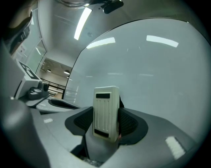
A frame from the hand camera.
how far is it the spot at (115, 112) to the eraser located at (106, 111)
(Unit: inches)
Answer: 0.7 inches.
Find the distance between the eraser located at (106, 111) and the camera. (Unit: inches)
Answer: 3.5 inches.
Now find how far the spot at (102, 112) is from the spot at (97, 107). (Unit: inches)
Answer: 0.5 inches.
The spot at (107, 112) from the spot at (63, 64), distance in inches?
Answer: 126.8 inches.
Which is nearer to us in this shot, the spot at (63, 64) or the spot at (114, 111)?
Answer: The spot at (114, 111).
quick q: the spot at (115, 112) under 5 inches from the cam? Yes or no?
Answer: Yes.
